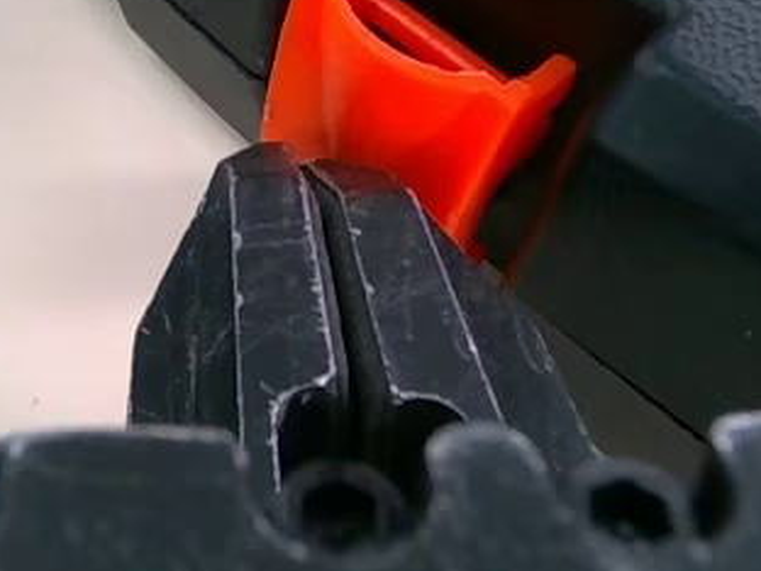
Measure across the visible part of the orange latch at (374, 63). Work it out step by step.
Physical size ≈ 2.9 cm
Edges: (286, 14), (533, 151)
Apparent size = √((533 − 286)² + (151 − 14)²) = 282 px
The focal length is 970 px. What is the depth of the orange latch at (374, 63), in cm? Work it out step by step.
Depth = focal length × physical size ÷ apparent size = 970 × 2.9 ÷ 282 = 10.0 cm
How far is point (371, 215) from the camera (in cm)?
8.4
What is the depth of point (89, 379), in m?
0.138
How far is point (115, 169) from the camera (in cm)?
15.9
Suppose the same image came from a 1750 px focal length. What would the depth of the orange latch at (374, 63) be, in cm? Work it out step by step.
Depth = focal length × physical size ÷ apparent size = 1750 × 2.9 ÷ 282 = 18.0 cm
